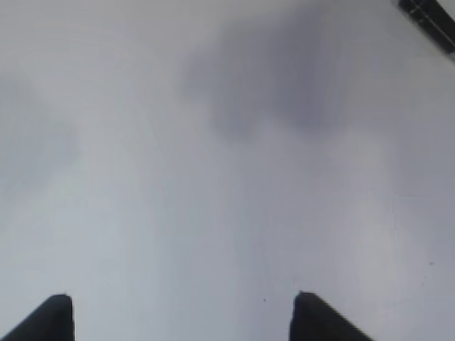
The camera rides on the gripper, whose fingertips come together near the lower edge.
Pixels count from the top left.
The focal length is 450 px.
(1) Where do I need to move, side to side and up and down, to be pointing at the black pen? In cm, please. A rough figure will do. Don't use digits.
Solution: right: sixteen centimetres, up: seven centimetres
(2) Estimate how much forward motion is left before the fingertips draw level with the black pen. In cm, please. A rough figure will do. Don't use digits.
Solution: eighteen centimetres
